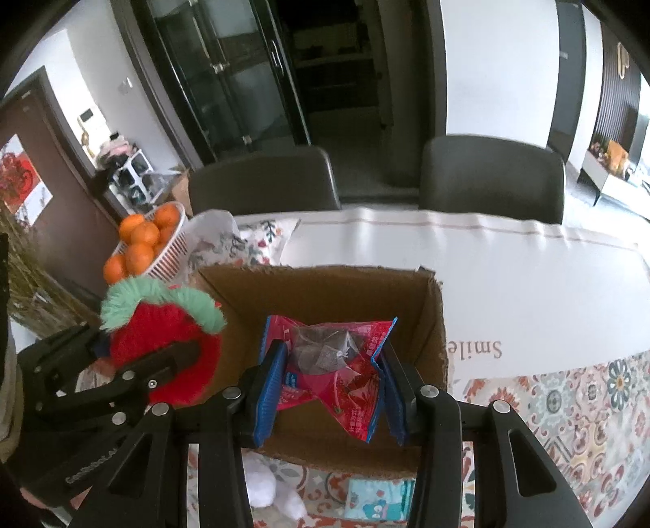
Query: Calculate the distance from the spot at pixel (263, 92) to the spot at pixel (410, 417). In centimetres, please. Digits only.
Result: 145.2
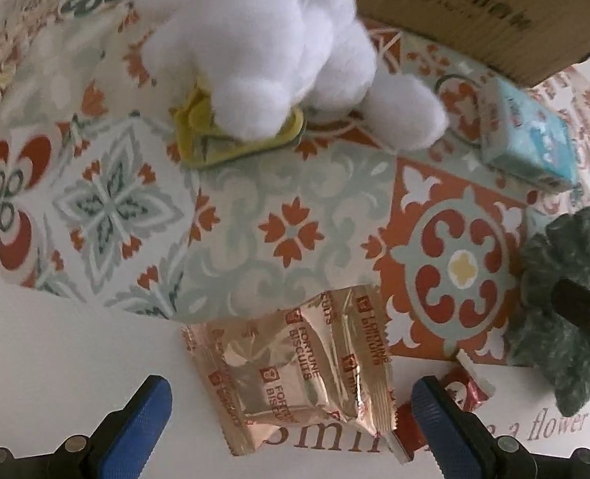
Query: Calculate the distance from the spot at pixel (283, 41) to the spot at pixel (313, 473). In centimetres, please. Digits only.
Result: 18.6
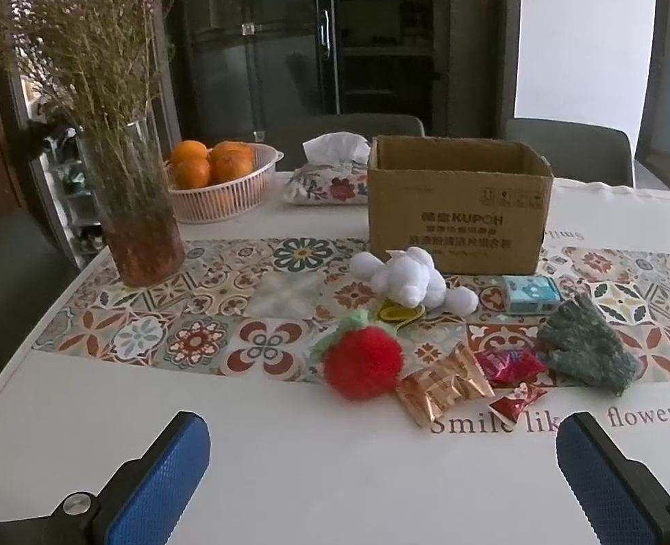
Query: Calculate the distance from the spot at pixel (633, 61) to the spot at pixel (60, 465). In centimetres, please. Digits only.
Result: 203.9
